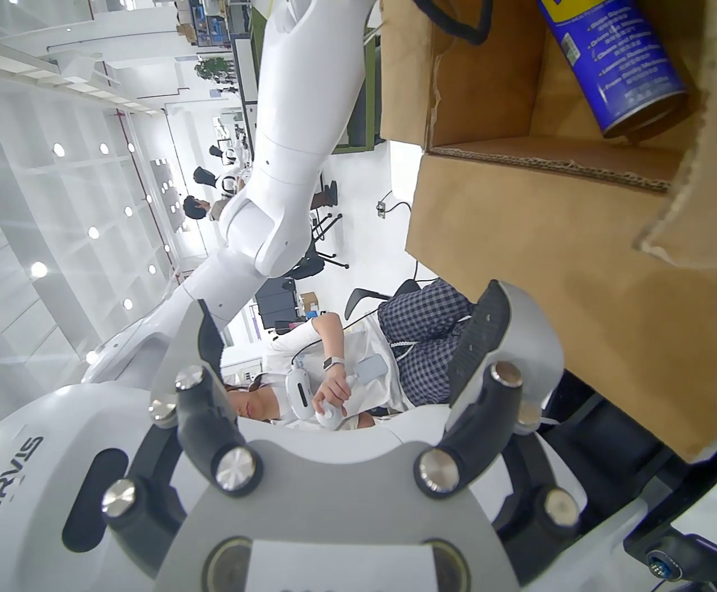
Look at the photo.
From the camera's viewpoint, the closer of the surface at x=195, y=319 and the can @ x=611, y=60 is the surface at x=195, y=319.
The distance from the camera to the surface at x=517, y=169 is 0.189 metres.
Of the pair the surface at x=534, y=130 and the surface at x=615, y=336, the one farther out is the surface at x=534, y=130.
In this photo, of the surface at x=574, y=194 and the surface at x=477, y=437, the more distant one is the surface at x=574, y=194.
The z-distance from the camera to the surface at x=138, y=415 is 0.234 metres.
